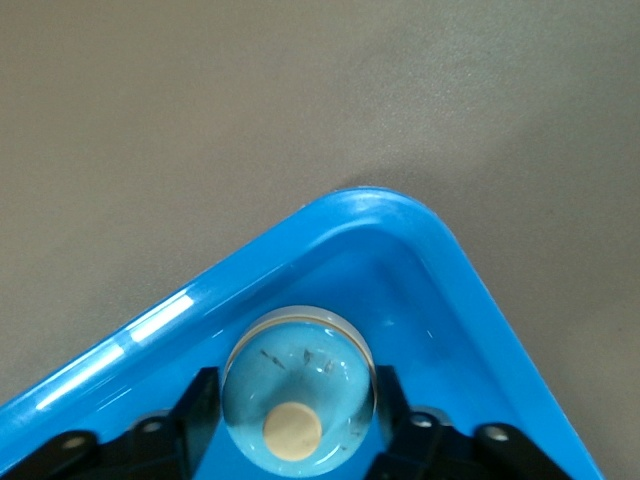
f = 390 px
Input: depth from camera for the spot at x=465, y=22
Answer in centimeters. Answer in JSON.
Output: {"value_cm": 16.0}
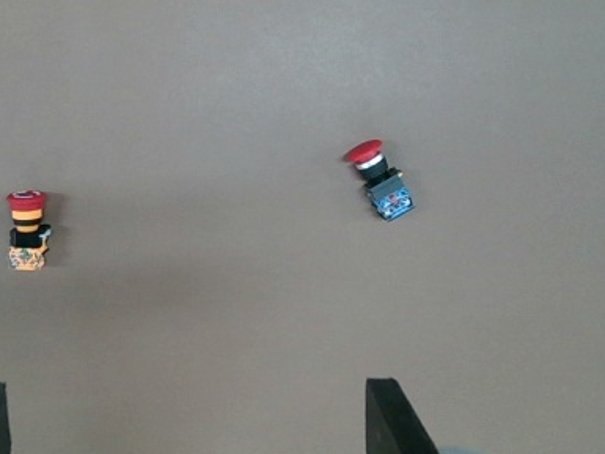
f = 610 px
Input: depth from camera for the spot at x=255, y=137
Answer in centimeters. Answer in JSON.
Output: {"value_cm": 62.3}
